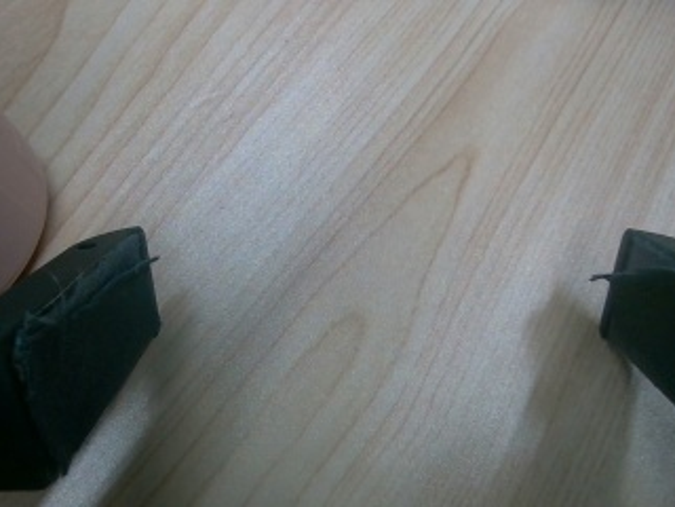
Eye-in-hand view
Along the camera's viewing axis, point (642, 218) is 4.1 in out.
The distance between the lens and point (353, 104) is 4.6 in.
In this image, the depth of point (452, 222) is roughly 4.1 in.
Looking through the camera, point (22, 254) is about 3.7 in away.
Of point (551, 396) and point (47, 129), the more distant from the viewpoint is point (47, 129).
The distance from point (551, 396) to point (505, 201) is 1.7 in.
The estimated depth of point (505, 201) from the camera is 4.2 in.
